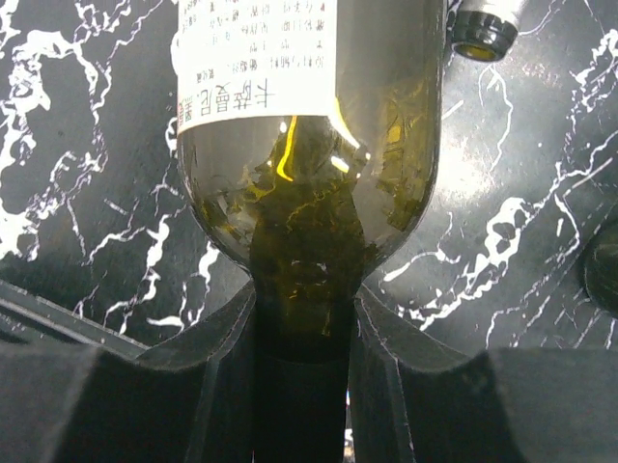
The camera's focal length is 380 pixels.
What depth would a depth sensor at the camera report for the point at (92, 164)? Measure in cm. Round it.
Answer:
Roughly 23 centimetres.
What depth would a depth sensor at the camera report for the point at (334, 419)? Measure in cm. Round it.
Answer:
Roughly 11 centimetres.
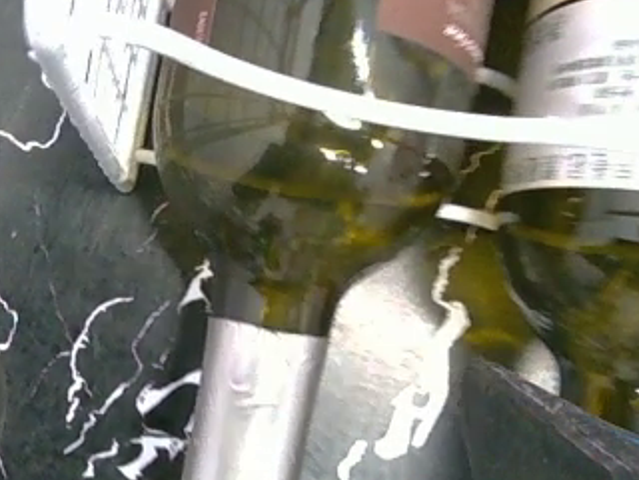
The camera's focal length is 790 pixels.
What depth would a depth sensor at the camera report for the point at (196, 421)? Measure in cm. Round it.
Answer:
Roughly 18 centimetres.
What depth would a depth sensor at the camera report for the point at (460, 377)? Measure in cm. Round it.
Answer:
Roughly 24 centimetres.
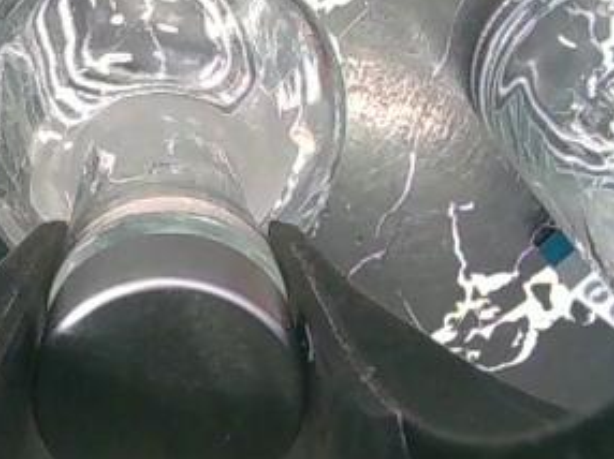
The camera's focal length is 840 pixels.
What depth would a depth sensor at the camera report for the point at (243, 93)? Measure in cm. Round it.
Answer:
Roughly 17 centimetres.
What depth would a depth sensor at the camera report for the point at (411, 93)? Measure in cm. Round it.
Answer:
Roughly 38 centimetres.
